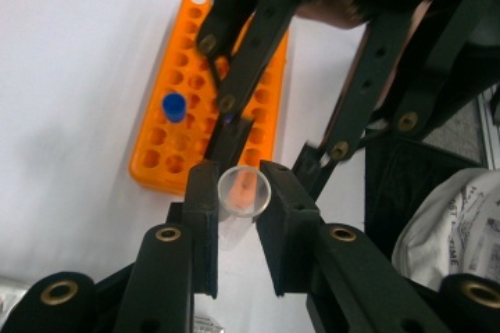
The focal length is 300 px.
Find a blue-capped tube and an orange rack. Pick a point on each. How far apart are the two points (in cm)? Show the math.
Blue-capped tube: pixel (172, 107), depth ≈ 19.6 cm
Orange rack: pixel (193, 104), depth ≈ 29.7 cm
Difference across the image ≈ 2.4 cm
Depth difference = 29.7 - 19.6 = 10.1 cm
Distance = √(difference across the image² + depth difference²) = √(2.4² + 10.1²) = 10.4 cm
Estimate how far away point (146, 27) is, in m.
0.379
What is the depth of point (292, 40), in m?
0.389
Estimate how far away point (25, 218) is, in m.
0.290
